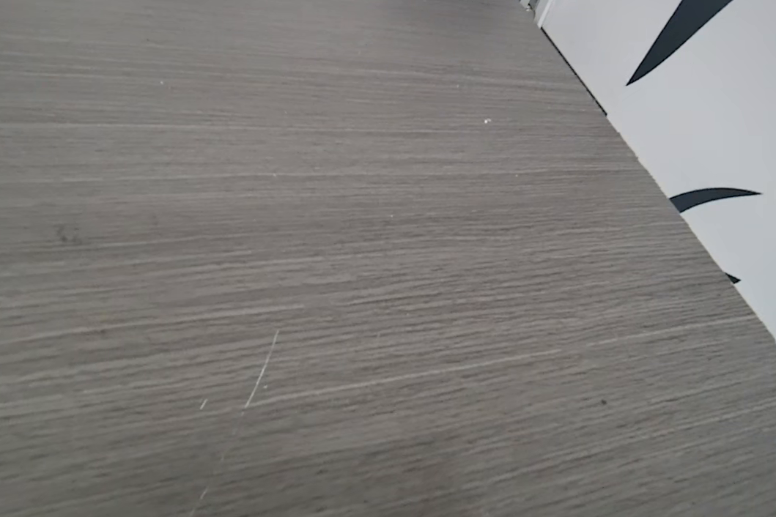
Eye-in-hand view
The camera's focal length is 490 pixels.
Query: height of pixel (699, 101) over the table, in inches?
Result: 0.9 inches.
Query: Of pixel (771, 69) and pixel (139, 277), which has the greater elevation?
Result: Pixel (771, 69).
